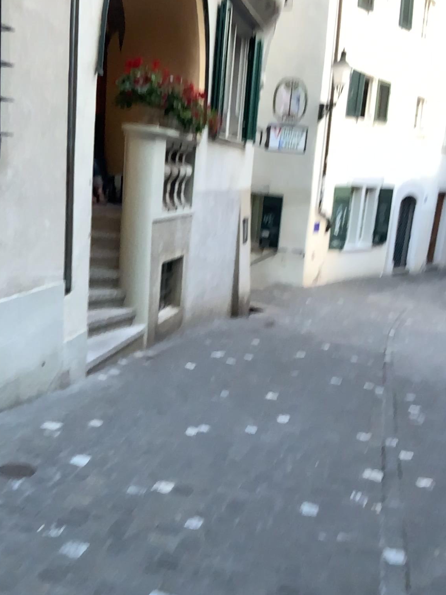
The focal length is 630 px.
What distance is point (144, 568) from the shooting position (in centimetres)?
234

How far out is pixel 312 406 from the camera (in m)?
4.96

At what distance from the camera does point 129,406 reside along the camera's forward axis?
14.4 ft

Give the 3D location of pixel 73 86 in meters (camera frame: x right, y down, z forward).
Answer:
(-1.04, -1.47, 4.38)

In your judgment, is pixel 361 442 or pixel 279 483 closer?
pixel 279 483

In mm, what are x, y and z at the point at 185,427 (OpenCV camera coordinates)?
(-244, 846, 4094)

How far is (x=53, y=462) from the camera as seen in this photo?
323 cm

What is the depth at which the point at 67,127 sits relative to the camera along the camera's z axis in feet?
14.3

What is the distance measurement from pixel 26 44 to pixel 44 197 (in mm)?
940

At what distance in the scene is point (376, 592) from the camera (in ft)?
7.85

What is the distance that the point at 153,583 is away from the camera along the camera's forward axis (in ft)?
7.40

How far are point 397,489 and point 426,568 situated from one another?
883mm

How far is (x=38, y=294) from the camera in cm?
424

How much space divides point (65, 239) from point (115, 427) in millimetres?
1449

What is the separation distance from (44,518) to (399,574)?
1483mm

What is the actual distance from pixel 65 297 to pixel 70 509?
7.10 feet

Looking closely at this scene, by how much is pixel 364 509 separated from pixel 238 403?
5.82 feet

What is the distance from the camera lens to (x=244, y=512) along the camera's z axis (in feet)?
9.66

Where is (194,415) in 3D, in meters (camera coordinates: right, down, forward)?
(-0.20, 0.82, 4.37)
